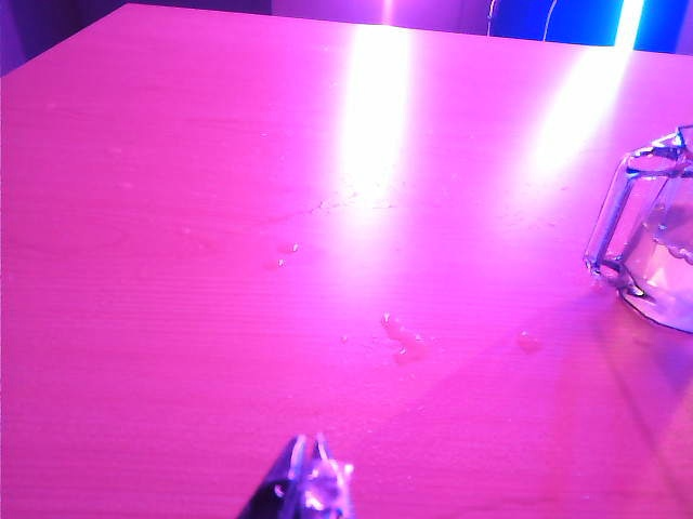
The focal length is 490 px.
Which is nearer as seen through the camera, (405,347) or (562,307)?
(405,347)

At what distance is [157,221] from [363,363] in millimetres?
187

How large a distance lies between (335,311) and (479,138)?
29.3 centimetres

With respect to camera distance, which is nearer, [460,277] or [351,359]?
[351,359]

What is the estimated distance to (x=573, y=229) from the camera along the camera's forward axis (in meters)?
0.38

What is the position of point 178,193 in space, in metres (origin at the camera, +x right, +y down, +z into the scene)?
(-0.136, -0.052, 0.377)

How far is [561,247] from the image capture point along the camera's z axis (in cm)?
35.9

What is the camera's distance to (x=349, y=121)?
1.665ft

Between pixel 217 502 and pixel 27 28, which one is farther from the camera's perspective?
pixel 27 28

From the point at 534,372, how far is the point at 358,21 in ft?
4.71

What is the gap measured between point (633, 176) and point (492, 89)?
0.40m

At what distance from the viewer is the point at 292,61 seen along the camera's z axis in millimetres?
643

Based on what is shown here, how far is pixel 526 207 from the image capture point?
39.9 centimetres

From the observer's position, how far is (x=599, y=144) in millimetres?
507

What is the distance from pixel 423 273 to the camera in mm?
324

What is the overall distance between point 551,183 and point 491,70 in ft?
1.00

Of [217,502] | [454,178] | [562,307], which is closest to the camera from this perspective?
[217,502]

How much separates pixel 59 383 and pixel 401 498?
17.0 centimetres

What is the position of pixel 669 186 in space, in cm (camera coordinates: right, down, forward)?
(16.7, -4.0, 26.2)

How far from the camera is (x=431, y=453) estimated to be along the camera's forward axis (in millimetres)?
223

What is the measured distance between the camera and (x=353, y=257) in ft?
1.09

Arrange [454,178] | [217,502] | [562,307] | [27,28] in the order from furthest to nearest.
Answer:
[27,28] > [454,178] > [562,307] > [217,502]

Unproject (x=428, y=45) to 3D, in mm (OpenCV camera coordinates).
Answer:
(110, -326, 747)
